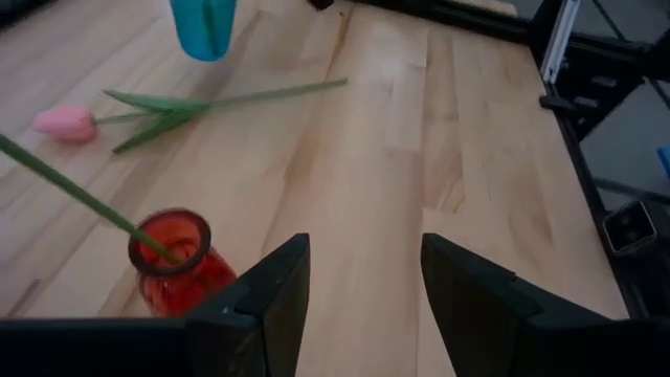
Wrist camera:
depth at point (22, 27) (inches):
16.4
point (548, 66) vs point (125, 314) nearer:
point (125, 314)
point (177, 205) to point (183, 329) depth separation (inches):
10.5
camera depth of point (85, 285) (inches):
9.7
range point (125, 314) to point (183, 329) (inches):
10.1
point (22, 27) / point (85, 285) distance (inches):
14.9
